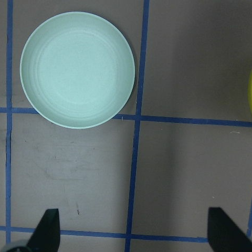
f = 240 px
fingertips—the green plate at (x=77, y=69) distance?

roughly 335mm

